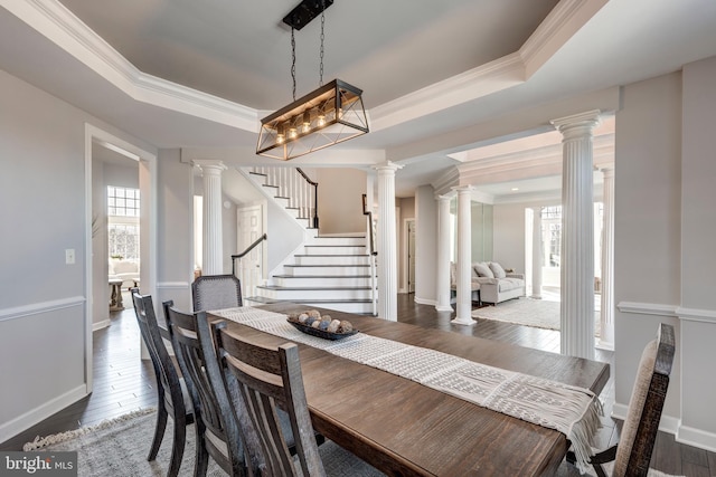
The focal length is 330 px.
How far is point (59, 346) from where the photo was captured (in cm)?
271

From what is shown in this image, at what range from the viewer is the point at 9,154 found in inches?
92.0

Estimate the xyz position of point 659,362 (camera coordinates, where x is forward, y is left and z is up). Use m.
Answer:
(0.81, -0.73, -0.30)

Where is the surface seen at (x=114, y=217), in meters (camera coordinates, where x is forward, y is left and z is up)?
(7.74, 5.64, 0.49)

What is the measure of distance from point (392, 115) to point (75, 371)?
3661mm

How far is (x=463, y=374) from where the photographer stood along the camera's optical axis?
1390 millimetres

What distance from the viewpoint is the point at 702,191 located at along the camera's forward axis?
2.15 metres

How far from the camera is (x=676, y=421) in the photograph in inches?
90.2

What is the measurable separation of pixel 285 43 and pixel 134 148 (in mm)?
2304

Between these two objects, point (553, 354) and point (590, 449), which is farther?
point (553, 354)

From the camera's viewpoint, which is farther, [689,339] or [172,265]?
[172,265]

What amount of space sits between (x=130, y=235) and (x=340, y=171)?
18.3 ft

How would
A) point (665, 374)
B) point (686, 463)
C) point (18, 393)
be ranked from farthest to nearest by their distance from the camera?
point (18, 393)
point (686, 463)
point (665, 374)

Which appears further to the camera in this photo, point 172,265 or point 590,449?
point 172,265

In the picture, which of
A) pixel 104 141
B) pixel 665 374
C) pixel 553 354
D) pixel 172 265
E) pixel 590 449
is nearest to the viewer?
pixel 665 374

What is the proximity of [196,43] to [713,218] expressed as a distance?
3577 millimetres

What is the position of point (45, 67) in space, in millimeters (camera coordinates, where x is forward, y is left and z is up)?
(2197, 2057, 1126)

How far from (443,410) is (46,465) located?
2.34 m

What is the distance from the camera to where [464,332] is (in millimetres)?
5020

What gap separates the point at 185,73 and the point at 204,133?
91 cm

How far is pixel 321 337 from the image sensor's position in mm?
1900

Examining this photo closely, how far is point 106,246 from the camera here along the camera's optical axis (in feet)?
17.3

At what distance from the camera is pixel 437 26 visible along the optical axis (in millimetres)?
2145
